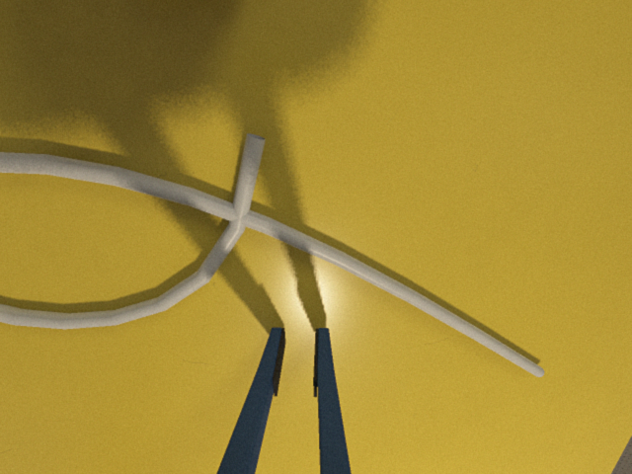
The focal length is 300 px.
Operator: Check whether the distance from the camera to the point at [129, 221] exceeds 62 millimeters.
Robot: yes
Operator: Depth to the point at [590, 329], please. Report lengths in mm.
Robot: around 179 millimeters
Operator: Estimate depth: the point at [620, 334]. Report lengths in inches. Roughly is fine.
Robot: around 7 inches
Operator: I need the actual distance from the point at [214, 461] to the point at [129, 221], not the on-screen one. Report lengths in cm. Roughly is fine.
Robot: around 17 centimeters
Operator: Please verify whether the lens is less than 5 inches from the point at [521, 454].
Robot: no
